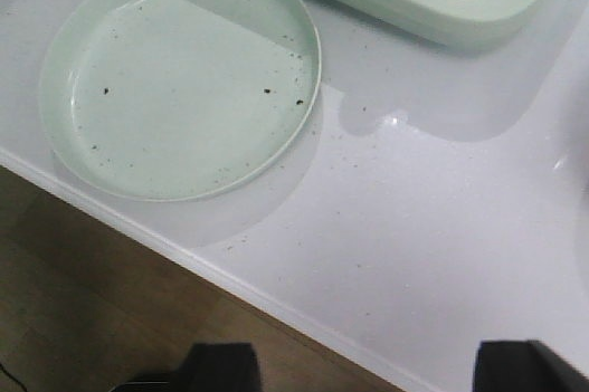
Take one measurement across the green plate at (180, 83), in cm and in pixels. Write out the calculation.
True size ≈ 18.2 cm
Opposite edges: (39, 90), (316, 90)
Apparent size = 316 − 39 = 277 px
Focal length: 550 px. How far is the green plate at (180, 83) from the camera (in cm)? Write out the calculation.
Distance from the camera = focal length × true size ÷ apparent size = 550 × 18.2 ÷ 277 = 36.1 cm
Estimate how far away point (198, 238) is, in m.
0.34
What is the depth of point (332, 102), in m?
0.36
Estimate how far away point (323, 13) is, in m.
0.39
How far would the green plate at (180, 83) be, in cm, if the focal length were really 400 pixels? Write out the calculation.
Distance from the camera = focal length × true size ÷ apparent size = 400 × 18.2 ÷ 277 = 26.3 cm
